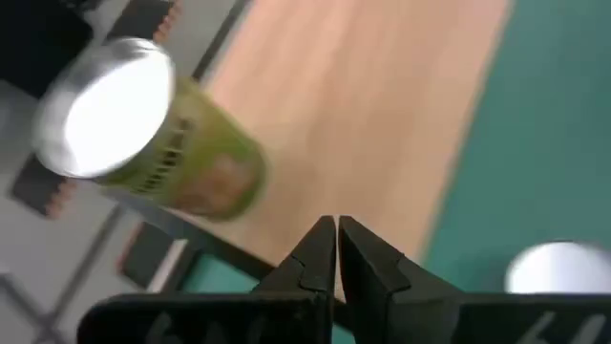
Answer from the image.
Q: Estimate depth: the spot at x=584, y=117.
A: 29.0 cm
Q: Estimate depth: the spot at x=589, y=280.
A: 17.7 cm
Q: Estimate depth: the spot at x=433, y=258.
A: 28.9 cm
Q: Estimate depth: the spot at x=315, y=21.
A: 23.7 cm
